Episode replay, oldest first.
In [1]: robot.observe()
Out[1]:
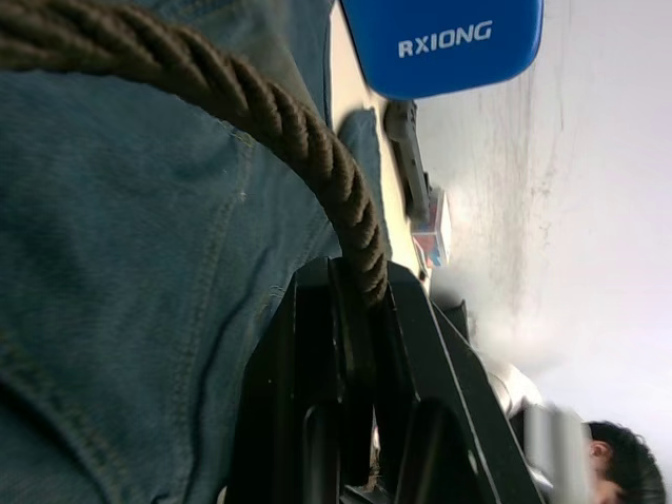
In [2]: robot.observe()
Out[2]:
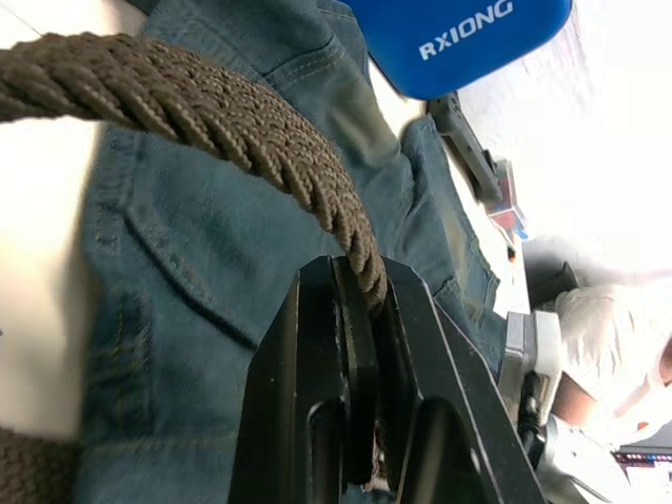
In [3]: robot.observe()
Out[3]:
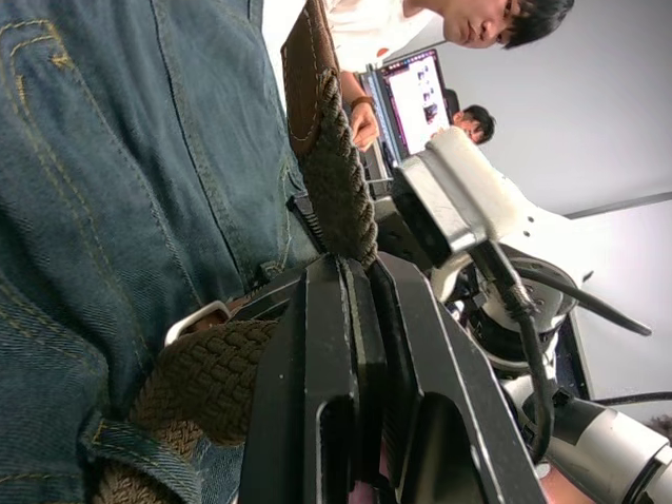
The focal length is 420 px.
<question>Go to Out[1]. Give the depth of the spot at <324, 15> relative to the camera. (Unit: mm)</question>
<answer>Close to 317 millimeters.</answer>
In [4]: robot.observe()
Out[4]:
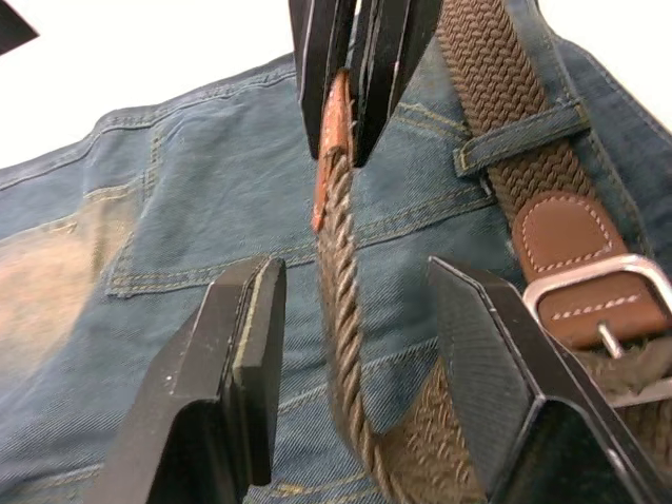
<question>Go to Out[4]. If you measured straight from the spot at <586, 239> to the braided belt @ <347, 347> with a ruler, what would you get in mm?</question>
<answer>Somewhere around 82 millimeters.</answer>
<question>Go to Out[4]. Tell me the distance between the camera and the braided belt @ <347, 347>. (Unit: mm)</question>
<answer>82 millimeters or so.</answer>
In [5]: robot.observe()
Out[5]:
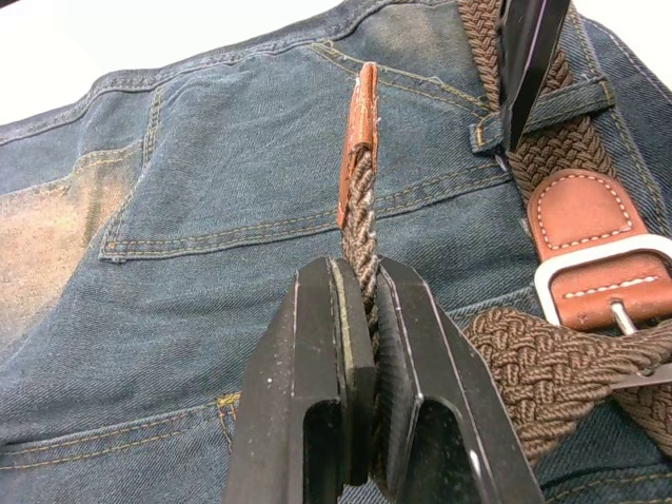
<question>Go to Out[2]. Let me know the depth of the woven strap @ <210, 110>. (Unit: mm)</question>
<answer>Depth: 61 millimeters.</answer>
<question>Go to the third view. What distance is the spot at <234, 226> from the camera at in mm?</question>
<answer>It's roughly 229 millimeters from the lens.</answer>
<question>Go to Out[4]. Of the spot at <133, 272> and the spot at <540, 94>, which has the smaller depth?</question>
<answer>The spot at <540, 94> is the nearer one.</answer>
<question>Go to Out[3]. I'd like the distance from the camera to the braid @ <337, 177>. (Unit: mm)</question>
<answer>Its depth is about 88 millimeters.</answer>
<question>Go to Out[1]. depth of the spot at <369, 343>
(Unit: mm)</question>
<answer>About 65 millimeters.</answer>
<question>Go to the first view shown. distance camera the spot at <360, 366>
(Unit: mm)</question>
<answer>Around 62 millimeters.</answer>
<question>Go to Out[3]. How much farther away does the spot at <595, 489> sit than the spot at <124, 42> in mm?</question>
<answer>My estimate is 110 millimeters.</answer>
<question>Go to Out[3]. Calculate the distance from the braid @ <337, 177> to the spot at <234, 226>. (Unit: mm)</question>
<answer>About 152 millimeters, straight-line.</answer>
